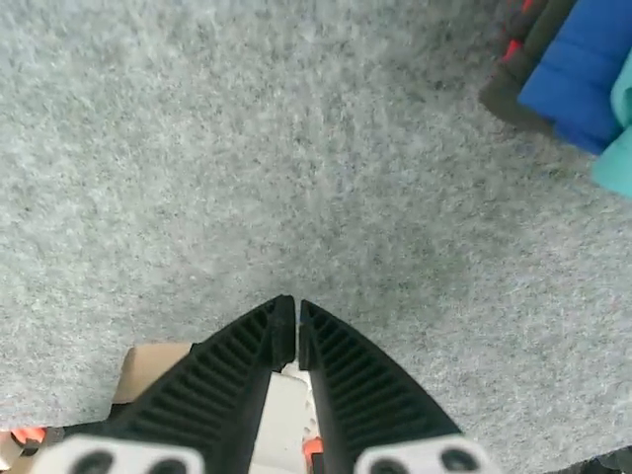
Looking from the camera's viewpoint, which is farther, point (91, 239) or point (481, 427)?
point (481, 427)

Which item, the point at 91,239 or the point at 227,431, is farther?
the point at 91,239

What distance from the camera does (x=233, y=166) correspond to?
18.5 centimetres

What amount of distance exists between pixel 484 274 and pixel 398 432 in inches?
5.39

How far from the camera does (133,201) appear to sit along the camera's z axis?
19.9cm

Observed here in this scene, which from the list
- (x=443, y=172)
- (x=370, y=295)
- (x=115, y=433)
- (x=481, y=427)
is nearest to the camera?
(x=115, y=433)

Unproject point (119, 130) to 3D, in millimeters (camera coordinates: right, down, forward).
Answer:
(-84, -43, 181)

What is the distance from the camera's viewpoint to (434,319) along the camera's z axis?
0.21 metres

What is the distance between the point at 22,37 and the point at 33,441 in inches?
9.98

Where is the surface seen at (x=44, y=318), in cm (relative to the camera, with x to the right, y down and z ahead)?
(-15.2, 4.4, 24.1)

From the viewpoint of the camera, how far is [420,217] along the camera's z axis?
19.2cm

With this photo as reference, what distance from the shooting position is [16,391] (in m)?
0.26

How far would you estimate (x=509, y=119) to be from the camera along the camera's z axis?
0.14 metres

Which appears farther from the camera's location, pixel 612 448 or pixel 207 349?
pixel 612 448

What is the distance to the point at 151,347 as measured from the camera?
0.814ft

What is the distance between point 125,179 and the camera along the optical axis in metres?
0.19

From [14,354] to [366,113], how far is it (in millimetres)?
239

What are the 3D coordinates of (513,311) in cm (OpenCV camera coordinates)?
(9.0, 3.5, 21.3)

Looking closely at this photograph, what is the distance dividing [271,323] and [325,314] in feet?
0.05

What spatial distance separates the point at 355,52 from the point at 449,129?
4.6 cm

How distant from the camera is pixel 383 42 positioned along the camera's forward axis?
6.13 inches

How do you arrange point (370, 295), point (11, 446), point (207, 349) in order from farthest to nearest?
1. point (11, 446)
2. point (370, 295)
3. point (207, 349)

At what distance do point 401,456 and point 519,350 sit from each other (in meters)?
0.17
